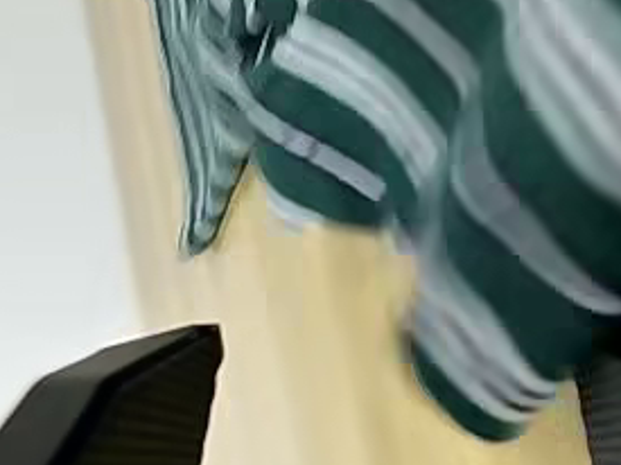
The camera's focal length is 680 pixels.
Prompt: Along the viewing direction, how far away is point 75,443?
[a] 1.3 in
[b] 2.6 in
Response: b

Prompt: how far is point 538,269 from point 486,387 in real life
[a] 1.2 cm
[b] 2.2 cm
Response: b

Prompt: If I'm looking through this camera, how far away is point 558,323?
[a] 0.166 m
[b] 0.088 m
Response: b

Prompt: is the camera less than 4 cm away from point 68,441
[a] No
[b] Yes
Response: a

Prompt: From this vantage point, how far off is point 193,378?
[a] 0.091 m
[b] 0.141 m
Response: a

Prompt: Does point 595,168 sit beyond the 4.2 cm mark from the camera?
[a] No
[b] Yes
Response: b

